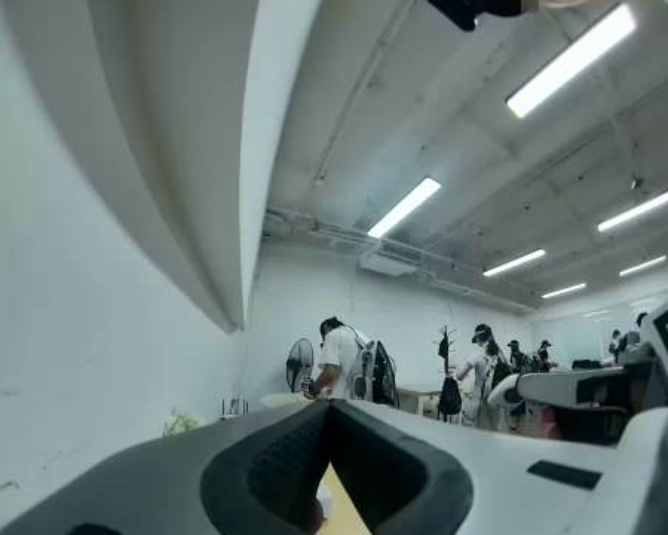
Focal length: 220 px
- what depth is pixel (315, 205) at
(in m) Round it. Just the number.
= 3.0
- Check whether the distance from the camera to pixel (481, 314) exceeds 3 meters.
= Yes.
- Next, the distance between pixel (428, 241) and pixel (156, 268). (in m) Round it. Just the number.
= 4.1
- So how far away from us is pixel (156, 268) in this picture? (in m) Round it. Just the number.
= 0.4
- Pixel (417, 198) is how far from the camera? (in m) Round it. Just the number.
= 2.3
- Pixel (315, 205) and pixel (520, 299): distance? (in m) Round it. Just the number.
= 5.7
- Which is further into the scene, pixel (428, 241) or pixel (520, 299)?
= pixel (520, 299)
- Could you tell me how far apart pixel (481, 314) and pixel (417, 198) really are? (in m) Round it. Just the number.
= 4.1
